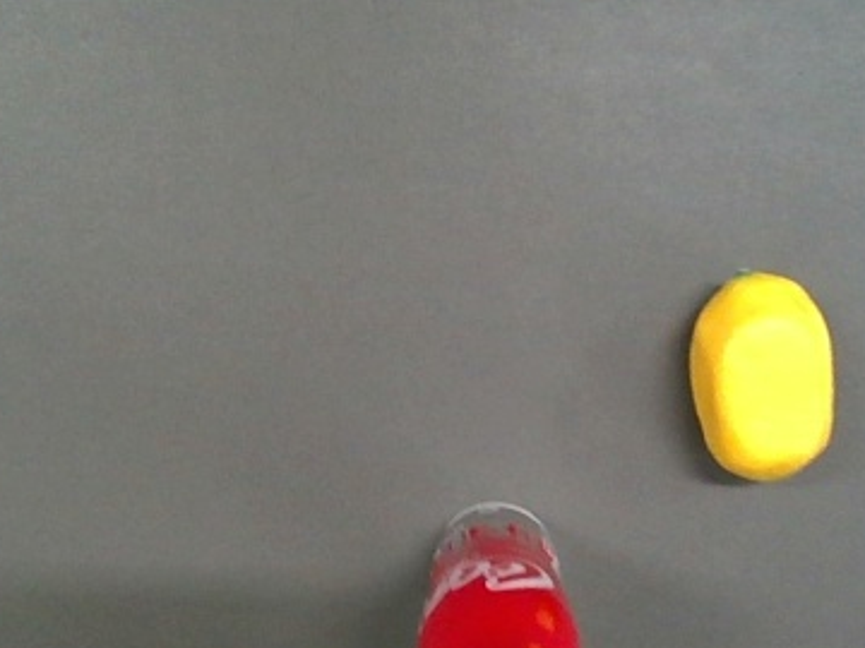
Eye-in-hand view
The vector from the small slim red coke bottle at x=498, y=625 to the yellow lemon at x=765, y=385 has a length of 0.150 m.
At full length, the yellow lemon measures close to 0.079 m.
The span of the yellow lemon from edge to edge is 0.052 m.
Depth-wise, of the small slim red coke bottle and the yellow lemon, the nearer is the small slim red coke bottle.
